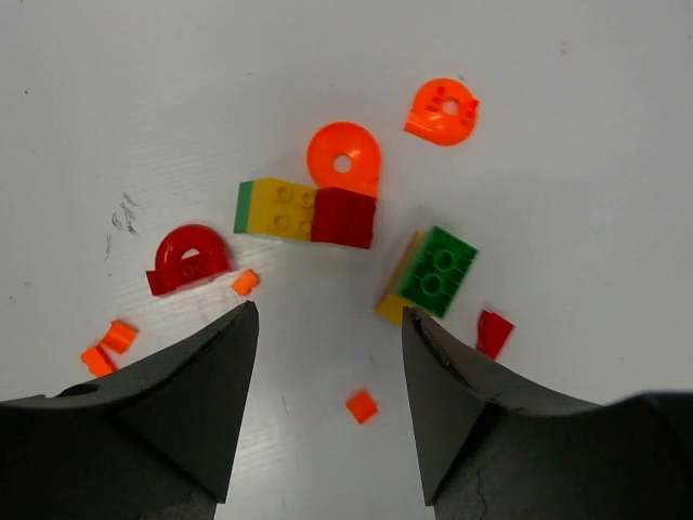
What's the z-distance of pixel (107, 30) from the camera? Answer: Roughly 26.6 centimetres.
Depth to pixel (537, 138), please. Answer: Roughly 30.3 centimetres.
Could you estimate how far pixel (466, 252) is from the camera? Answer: Roughly 25.5 centimetres.
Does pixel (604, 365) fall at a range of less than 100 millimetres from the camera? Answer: No.
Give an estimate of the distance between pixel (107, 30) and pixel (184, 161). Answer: Roughly 9.5 centimetres.
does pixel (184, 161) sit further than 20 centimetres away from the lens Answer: Yes.
